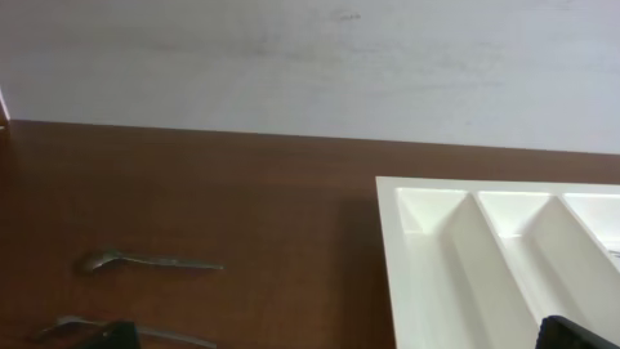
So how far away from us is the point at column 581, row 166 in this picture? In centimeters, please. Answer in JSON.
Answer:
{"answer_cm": 54.3}
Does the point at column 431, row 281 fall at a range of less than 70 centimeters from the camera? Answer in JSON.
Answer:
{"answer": true}
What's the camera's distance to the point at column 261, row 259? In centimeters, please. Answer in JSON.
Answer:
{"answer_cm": 38.0}
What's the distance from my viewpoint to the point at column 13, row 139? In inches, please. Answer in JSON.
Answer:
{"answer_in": 24.8}
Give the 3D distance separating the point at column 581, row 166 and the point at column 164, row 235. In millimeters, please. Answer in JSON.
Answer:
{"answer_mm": 532}
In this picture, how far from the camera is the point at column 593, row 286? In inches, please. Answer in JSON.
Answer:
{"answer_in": 11.9}
